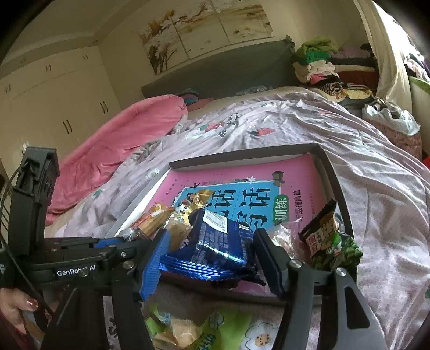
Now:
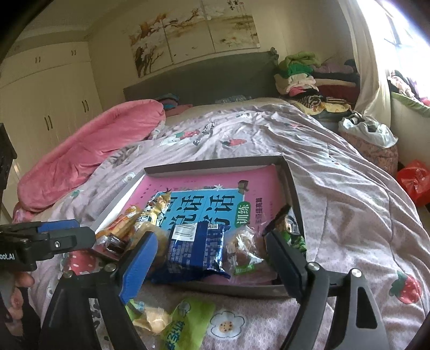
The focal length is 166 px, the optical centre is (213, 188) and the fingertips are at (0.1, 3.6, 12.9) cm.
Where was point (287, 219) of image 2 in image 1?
[335, 217]
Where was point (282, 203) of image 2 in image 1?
[322, 195]
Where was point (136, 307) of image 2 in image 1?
[161, 319]
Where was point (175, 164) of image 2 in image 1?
[202, 157]
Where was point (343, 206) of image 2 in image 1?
[384, 198]
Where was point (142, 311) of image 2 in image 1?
[167, 324]
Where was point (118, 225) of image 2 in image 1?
[141, 224]
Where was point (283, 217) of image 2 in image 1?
[331, 215]
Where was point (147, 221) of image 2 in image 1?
[174, 220]
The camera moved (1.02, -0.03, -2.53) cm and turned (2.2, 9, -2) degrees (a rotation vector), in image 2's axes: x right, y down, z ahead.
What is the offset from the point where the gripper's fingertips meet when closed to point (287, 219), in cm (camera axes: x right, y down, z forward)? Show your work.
Same point in image 1: (335, 217)
Lens distortion: too large to triangulate
Estimated depth: about 14.4 cm
Right of the camera: about 7.0 cm
Down from the camera: about 2.9 cm
Offset = (right, down, depth) - fingertips = (7.0, 2.9, 14.4) - (0.1, 3.6, 12.9) = (6.9, -0.7, 1.5) cm
Between the fingers? no
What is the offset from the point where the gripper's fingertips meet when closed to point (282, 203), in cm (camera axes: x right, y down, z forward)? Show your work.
Same point in image 1: (322, 195)
Lens distortion: too large to triangulate
Estimated depth: about 21.5 cm
Right of the camera: about 9.6 cm
Down from the camera: about 2.1 cm
Offset = (right, down, depth) - fingertips = (9.6, 2.1, 21.5) - (0.1, 3.6, 12.9) = (9.5, -1.5, 8.6) cm
Between the fingers? no
